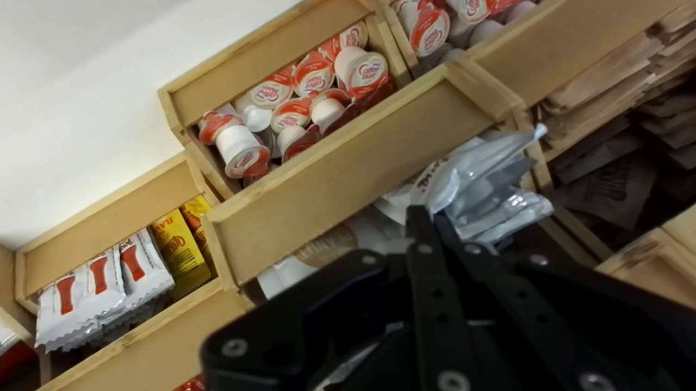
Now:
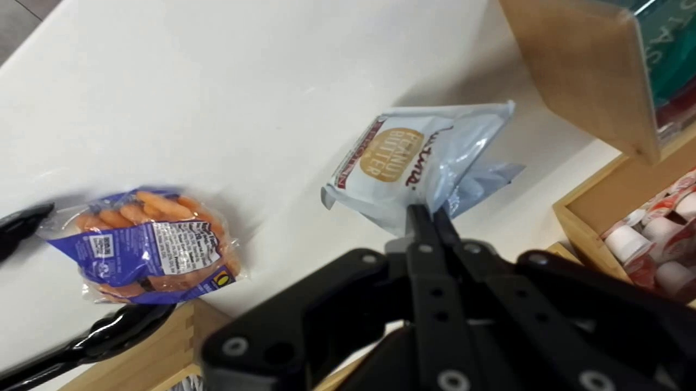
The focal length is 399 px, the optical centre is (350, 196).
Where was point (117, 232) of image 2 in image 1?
out of view
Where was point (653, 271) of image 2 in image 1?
hidden
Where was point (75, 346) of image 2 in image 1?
out of view
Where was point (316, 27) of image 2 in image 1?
out of view
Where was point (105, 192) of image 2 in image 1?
out of view
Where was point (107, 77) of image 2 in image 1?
out of view
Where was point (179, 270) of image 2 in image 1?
out of view
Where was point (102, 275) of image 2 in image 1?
out of view
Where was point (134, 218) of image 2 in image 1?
out of view
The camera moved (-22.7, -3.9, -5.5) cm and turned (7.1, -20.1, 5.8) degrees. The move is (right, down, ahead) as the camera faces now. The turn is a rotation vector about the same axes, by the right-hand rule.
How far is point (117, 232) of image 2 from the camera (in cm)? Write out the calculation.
Match in image 1: out of view, so can't triangulate
Depth ≈ 23.9 cm
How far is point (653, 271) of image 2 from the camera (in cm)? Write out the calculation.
Match in image 1: hidden, so can't triangulate
Depth ≈ 36.7 cm
